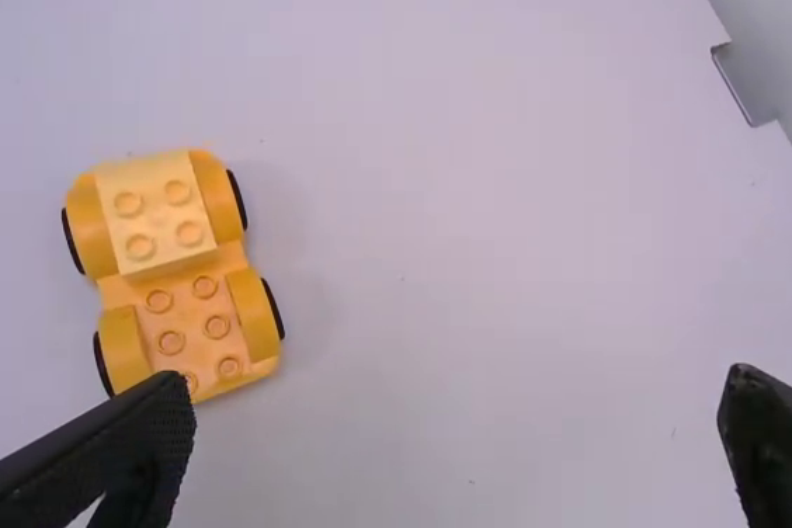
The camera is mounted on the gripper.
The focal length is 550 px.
distance from camera to the lighter yellow block at pixel x=156, y=212 (millimetres)?
Answer: 191
how far left-right is the lighter yellow block at pixel x=156, y=212 relative to the hand
Use millimetres. Count right as positive.
Answer: -104
